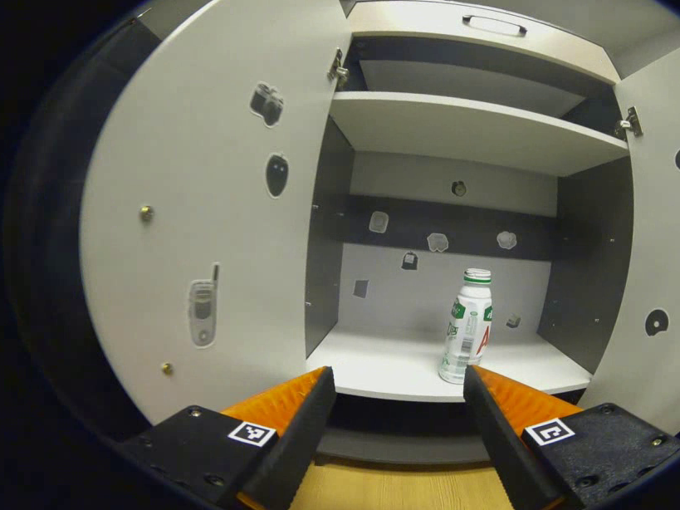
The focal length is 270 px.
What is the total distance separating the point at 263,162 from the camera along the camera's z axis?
8.20 inches

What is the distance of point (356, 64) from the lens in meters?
0.40

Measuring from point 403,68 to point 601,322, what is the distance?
65.9 centimetres

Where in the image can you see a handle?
[495, 25]

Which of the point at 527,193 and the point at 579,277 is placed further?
the point at 527,193

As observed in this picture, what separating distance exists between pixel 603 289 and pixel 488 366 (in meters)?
0.26

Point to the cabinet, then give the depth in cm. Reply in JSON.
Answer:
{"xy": [485, 131], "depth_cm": 33.6}

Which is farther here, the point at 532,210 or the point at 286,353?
the point at 532,210

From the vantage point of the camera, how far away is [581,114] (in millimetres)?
303

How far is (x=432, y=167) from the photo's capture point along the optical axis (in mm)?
530

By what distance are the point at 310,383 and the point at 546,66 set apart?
1.946ft

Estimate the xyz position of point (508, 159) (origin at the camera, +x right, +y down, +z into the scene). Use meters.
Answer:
(0.341, -0.228, 0.437)

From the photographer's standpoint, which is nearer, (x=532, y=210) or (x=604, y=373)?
(x=604, y=373)

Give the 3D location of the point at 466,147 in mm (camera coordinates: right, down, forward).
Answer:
(233, -237, 428)

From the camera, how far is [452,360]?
0.34 meters

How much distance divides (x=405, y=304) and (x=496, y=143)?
0.43 metres

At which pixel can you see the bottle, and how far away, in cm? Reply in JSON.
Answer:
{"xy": [468, 324], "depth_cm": 32.1}

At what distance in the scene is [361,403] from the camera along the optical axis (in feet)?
1.69

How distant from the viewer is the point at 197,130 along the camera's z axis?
128mm

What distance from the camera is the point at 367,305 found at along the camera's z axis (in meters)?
0.59
